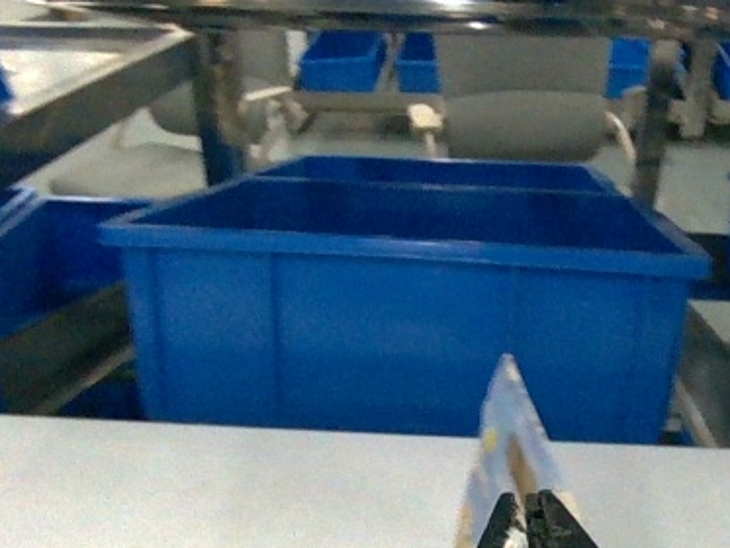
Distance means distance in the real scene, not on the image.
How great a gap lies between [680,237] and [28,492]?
525 mm

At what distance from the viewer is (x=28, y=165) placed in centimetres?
79.6

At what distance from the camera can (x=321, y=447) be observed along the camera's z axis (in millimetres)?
556

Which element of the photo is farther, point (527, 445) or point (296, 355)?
point (296, 355)

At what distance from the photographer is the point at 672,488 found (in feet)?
1.628

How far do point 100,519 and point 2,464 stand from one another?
0.331 feet

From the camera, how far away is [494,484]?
35.2cm

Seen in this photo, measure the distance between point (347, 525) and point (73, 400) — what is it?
1.307 ft

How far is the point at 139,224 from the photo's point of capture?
66.2 cm

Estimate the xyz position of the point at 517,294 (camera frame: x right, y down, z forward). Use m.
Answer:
(0.116, 0.016, 0.591)

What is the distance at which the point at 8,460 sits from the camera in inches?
22.20

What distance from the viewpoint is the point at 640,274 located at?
0.573 m

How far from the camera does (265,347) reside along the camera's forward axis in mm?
639

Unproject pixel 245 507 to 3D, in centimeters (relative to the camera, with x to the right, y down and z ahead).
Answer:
(-7.6, 15.1, 50.7)

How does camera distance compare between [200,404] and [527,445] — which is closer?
[527,445]

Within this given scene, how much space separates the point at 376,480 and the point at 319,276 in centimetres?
17.0

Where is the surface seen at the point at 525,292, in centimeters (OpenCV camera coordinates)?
(12.2, 1.4, 59.1)

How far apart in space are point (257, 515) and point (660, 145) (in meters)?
0.864

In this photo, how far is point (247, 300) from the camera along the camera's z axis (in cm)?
63.1

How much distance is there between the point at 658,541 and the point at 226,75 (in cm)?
94.8
